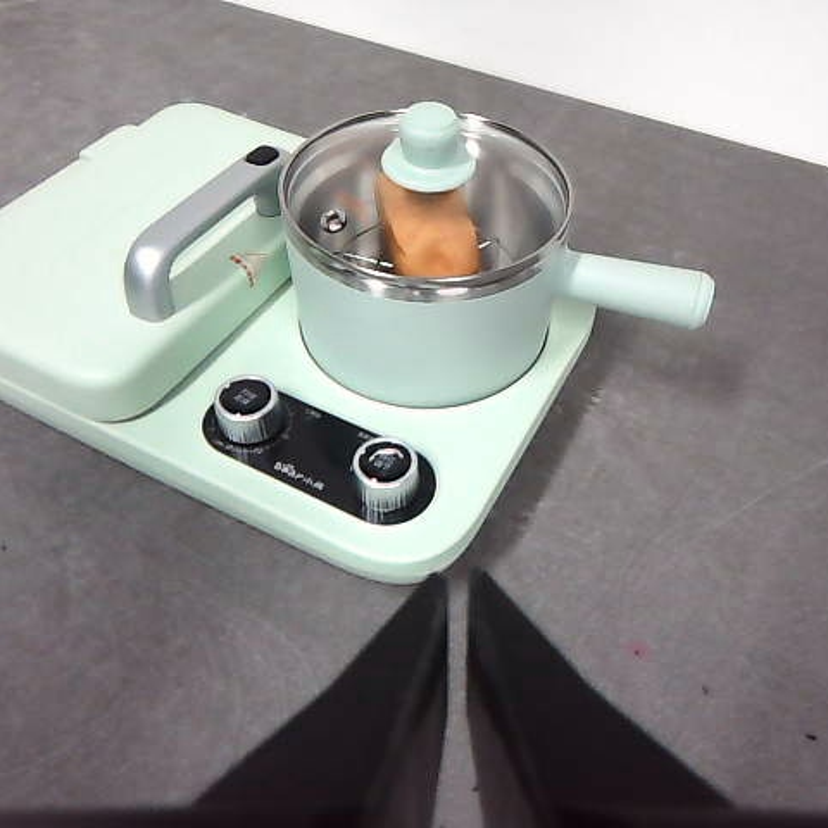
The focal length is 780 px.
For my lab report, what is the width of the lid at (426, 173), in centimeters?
10.0

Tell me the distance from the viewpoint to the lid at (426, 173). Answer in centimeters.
39.6

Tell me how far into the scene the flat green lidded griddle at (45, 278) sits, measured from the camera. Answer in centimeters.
43.8

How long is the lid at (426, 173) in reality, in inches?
6.0

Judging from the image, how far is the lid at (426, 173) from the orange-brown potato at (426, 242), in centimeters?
3.6

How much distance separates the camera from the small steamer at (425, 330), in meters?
0.388

